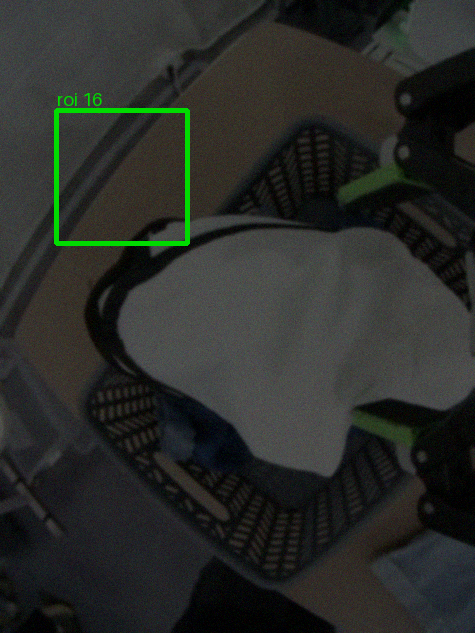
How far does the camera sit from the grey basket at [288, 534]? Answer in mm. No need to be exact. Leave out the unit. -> 284
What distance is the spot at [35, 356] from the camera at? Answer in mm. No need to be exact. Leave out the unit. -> 425
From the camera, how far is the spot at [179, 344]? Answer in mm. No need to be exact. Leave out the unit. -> 184
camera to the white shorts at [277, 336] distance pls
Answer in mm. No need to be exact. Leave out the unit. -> 168
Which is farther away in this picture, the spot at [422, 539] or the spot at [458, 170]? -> spot at [422, 539]
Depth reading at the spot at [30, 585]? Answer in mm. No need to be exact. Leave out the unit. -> 1431
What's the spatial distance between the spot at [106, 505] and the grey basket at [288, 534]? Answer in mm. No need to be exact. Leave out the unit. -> 1371
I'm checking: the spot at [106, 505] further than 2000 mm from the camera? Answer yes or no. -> no
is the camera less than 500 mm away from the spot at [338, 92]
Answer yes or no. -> yes
